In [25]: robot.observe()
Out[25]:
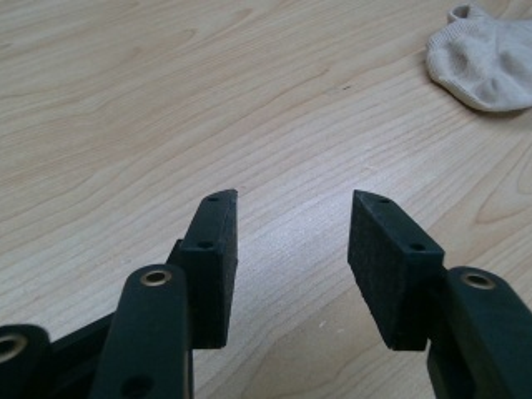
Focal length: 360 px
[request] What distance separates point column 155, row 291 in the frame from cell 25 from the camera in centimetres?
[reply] About 6.5cm.
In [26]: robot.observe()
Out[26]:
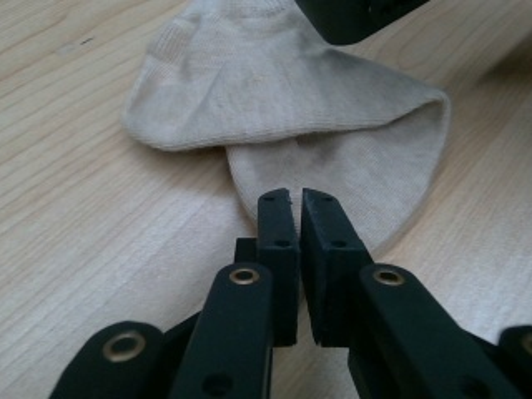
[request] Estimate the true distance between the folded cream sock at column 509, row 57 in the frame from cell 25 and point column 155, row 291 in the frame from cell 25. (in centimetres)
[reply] They're about 26.3cm apart.
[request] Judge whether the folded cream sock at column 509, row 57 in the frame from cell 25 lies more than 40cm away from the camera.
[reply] no
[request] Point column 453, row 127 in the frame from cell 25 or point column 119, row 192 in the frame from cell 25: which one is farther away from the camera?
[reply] Point column 453, row 127 in the frame from cell 25 is deeper.
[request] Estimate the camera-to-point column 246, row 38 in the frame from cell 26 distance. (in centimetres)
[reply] Looks like 14.5cm.
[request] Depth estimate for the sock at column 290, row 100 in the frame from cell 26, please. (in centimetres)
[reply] It's roughly 11.7cm from the lens.
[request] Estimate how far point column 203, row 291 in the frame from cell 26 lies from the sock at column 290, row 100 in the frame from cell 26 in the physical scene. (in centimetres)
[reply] It comes to 6.6cm.
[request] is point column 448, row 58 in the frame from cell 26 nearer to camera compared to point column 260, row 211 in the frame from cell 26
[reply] no
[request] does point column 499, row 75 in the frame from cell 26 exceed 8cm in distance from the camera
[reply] yes
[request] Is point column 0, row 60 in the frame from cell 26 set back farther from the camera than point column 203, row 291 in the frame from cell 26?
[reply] yes
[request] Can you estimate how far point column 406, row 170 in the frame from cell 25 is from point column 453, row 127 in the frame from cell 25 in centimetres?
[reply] 4.6cm or so.
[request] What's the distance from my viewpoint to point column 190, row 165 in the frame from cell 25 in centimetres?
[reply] Looks like 18.5cm.
